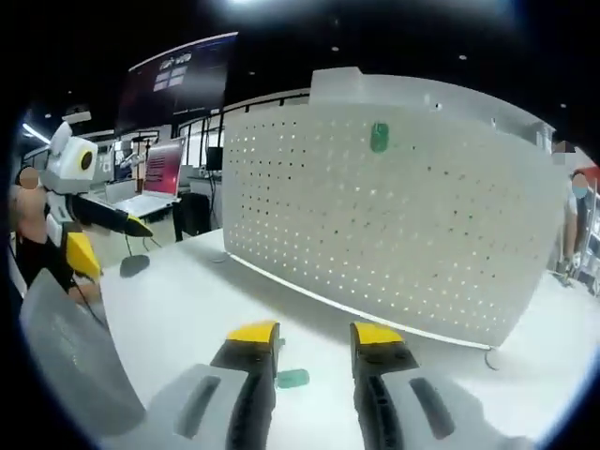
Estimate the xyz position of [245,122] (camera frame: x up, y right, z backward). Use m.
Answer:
(0.239, -0.148, -0.375)

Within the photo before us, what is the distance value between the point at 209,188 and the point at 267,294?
93.86 inches

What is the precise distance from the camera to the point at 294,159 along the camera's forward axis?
0.337 metres

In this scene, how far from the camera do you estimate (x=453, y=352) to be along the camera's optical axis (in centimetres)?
23.9

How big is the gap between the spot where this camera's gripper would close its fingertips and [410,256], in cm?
20.5

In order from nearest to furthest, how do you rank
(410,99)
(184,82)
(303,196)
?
(303,196), (184,82), (410,99)

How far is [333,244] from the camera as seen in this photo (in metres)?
0.341

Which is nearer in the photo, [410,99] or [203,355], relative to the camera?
[203,355]

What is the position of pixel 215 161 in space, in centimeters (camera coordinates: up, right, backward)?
(98.7, -138.6, -248.5)

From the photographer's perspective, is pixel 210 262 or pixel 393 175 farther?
pixel 210 262

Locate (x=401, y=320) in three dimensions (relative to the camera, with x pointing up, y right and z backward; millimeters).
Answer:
(-162, 162, -306)

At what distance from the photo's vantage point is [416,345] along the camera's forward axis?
27.0 cm

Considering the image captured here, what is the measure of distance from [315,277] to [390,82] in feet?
9.883

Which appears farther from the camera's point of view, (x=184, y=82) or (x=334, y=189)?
(x=184, y=82)

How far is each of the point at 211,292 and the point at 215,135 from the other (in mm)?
5761

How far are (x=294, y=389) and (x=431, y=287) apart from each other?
253mm

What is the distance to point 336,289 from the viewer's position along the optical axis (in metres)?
0.361

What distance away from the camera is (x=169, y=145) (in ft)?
1.984

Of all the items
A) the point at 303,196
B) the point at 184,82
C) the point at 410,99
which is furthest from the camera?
the point at 410,99

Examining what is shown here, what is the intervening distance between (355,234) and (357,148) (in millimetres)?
136

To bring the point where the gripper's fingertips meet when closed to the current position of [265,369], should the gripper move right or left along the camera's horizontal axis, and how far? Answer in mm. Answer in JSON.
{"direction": "left", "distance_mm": 29}

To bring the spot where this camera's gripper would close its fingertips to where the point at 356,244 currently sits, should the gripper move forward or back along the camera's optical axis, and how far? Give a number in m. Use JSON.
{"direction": "forward", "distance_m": 0.191}

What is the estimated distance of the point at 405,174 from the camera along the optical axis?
0.828 feet

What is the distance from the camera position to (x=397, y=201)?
0.878ft

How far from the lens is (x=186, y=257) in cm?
47.5

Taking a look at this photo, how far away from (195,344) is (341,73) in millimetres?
3305

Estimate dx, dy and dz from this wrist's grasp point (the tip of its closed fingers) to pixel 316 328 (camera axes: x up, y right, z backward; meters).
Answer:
(-0.114, -0.004, -0.186)
